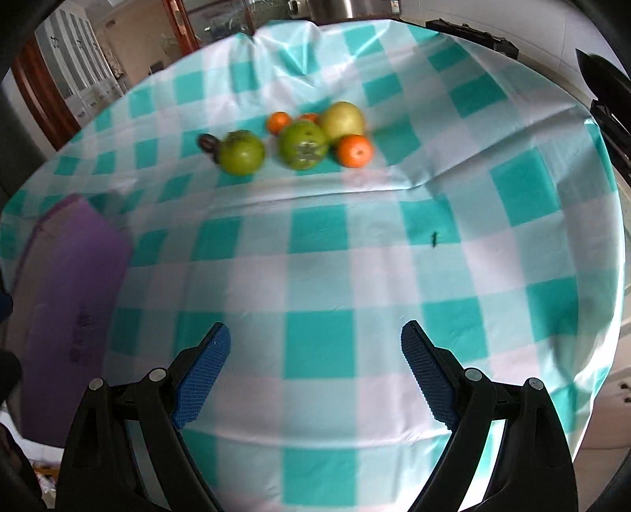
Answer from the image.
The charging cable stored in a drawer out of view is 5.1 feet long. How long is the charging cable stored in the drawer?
The charging cable is 5.1 feet long.
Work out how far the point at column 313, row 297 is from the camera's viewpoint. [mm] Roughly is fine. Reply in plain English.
Roughly 201 mm from the viewpoint.
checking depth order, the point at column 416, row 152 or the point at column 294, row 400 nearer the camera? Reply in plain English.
The point at column 294, row 400 is nearer the lens.
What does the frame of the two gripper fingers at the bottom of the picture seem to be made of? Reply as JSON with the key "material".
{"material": "plastic"}
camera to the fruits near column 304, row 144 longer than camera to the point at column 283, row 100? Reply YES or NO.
NO
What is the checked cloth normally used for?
It is normally used to cover and protect a table.
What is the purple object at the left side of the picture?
A purple bag or pouch
